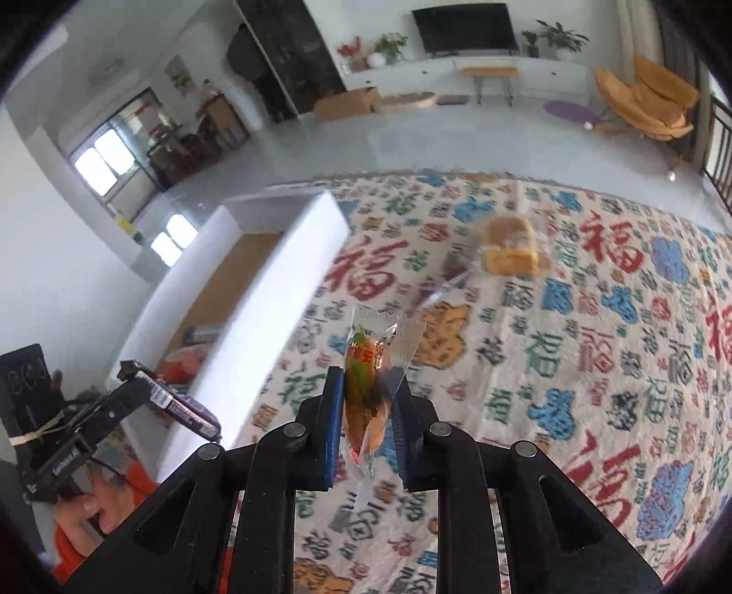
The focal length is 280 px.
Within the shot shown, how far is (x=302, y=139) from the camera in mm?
2455

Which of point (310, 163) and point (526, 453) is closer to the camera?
point (526, 453)

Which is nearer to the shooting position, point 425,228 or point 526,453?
point 526,453

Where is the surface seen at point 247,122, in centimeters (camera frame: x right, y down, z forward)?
(-170.7, -267.2, 331.9)

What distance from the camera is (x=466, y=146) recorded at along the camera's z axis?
4.887ft

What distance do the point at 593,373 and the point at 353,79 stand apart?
314.0 centimetres

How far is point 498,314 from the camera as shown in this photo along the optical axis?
0.315 meters

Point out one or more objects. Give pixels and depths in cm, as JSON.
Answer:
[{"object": "orange sausage pack", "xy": [366, 389], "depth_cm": 10.4}]

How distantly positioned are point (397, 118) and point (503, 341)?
7.735ft

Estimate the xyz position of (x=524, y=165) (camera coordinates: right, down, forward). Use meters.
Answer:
(0.891, -0.758, 1.237)

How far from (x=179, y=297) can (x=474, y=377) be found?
0.567m

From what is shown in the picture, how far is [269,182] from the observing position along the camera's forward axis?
208.1 centimetres

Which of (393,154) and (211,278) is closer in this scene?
(211,278)

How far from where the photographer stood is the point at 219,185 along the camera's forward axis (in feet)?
8.604

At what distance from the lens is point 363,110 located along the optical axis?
2248 mm

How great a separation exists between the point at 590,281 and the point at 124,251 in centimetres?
364.6

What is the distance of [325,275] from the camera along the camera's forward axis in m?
0.451

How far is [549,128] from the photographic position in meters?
1.345
